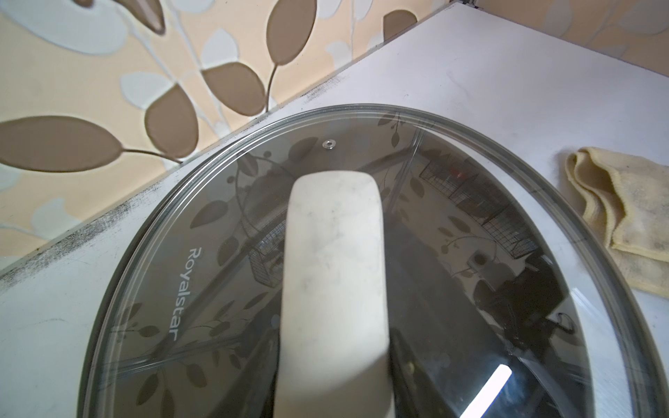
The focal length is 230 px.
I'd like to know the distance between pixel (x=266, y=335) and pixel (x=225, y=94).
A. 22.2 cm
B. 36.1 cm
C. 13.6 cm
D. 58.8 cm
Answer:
B.
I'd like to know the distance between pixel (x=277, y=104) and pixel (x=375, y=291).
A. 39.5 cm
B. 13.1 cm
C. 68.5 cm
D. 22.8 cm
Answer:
A.
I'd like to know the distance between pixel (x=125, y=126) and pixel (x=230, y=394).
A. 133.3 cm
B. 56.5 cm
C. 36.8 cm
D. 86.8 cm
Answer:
C.
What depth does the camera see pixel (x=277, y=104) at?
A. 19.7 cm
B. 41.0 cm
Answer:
B.
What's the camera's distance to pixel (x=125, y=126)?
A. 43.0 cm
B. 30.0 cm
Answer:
B.
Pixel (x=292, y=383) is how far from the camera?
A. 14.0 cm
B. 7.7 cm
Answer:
B.
